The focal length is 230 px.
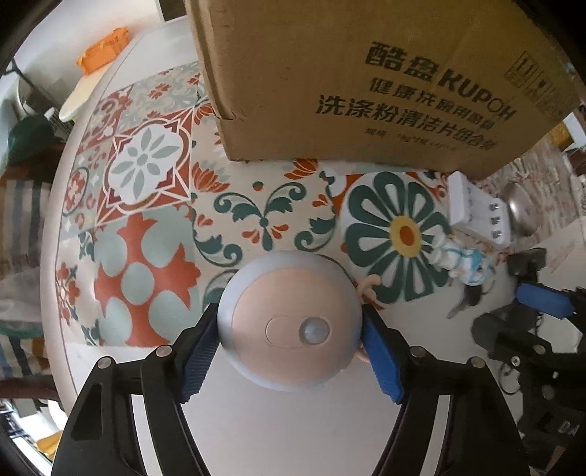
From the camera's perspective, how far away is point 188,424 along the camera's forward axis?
102 millimetres

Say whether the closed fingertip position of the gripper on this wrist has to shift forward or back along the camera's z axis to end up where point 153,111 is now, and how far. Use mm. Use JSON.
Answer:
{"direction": "forward", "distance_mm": 24}

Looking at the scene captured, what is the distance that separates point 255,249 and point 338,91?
0.314ft

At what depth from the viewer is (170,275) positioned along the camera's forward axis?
12.4 centimetres

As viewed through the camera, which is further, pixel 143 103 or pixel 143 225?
pixel 143 103

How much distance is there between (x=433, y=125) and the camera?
0.311ft

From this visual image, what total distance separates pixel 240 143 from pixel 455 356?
0.678ft

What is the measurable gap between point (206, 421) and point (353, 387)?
0.096 m

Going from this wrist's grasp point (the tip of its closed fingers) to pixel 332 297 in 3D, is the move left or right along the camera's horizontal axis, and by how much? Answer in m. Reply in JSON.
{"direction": "right", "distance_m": 0.018}

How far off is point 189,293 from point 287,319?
7.1cm

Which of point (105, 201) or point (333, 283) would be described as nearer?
point (333, 283)

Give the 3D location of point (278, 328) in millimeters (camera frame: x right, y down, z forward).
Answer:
(-5, 31, 83)

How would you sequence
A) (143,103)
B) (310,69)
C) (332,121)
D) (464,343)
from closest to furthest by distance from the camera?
1. (310,69)
2. (332,121)
3. (464,343)
4. (143,103)

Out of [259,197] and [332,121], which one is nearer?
[332,121]

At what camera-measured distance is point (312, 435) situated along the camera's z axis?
0.348 ft

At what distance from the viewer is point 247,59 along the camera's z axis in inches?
2.41

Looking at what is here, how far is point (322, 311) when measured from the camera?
0.286 ft

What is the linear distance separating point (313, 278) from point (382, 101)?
3.53 inches

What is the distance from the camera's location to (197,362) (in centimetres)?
7.4

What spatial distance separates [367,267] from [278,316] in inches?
2.82

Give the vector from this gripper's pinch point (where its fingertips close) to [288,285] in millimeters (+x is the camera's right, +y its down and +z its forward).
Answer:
(-1, -21, -43)

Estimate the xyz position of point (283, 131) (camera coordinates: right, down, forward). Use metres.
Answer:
(-0.004, -0.063, 0.110)

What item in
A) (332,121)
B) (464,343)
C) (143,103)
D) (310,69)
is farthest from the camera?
(143,103)

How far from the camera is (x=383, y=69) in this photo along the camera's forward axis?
64 millimetres

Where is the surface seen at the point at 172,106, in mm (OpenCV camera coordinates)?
(-109, -131, 156)

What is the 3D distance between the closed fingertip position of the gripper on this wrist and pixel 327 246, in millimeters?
42

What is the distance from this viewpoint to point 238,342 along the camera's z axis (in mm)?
86
